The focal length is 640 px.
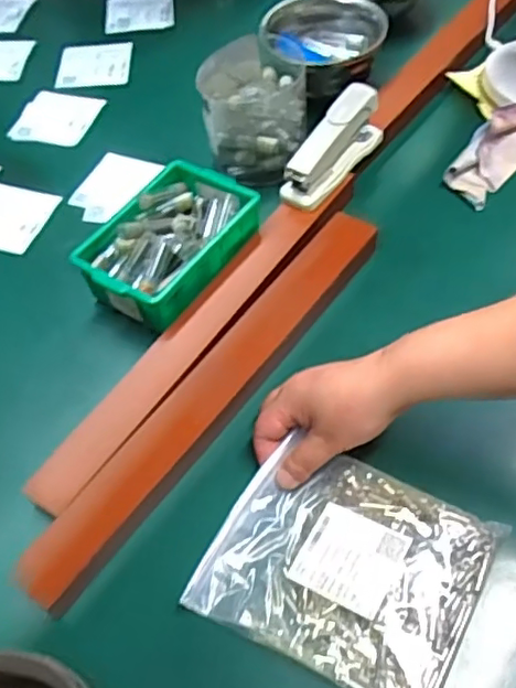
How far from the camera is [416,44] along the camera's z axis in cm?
78.9

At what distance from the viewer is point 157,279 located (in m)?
0.536

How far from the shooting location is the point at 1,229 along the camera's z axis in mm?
653

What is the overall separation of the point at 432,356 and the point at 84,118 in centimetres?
54.3

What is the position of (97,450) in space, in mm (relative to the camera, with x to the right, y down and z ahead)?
(-120, 81, 486)

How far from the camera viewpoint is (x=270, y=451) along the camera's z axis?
451 mm

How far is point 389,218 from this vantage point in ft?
1.953

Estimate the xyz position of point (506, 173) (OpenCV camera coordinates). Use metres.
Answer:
(0.240, -0.162, 0.631)

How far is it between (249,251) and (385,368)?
22.7 centimetres

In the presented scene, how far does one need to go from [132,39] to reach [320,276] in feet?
1.575

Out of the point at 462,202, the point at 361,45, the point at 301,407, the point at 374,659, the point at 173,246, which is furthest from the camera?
the point at 361,45

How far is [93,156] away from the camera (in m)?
0.749

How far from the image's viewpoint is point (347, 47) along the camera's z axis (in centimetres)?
72.8

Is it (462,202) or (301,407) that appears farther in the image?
(462,202)

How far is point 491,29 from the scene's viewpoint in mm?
734

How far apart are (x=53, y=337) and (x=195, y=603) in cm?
27.7

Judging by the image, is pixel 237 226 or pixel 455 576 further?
pixel 237 226

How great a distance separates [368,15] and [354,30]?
2.6 cm

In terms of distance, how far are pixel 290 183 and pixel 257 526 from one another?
1.028 feet

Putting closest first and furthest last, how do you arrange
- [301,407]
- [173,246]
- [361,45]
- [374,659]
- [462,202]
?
[374,659]
[301,407]
[173,246]
[462,202]
[361,45]

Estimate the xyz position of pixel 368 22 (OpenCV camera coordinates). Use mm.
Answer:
(119, -336, 725)

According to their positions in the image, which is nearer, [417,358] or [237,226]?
[417,358]

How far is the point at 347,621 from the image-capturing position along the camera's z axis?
38.6cm
